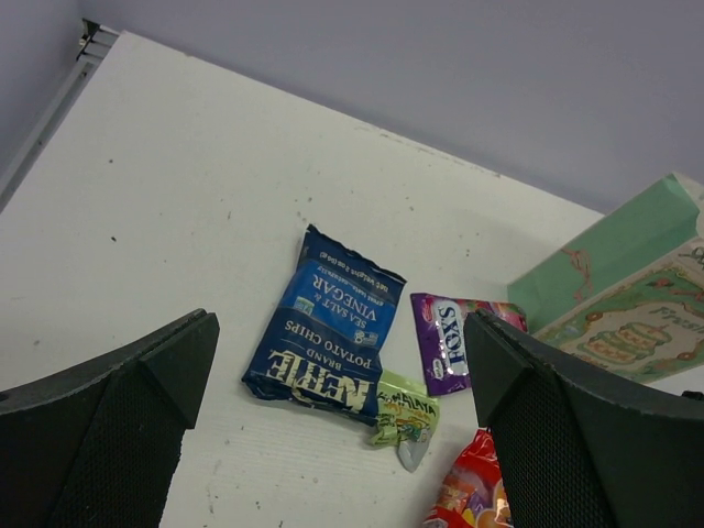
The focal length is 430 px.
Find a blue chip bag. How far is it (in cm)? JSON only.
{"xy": [316, 356], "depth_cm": 45.2}
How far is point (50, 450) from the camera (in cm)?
7.1
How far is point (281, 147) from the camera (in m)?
0.620
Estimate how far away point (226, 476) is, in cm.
38.7
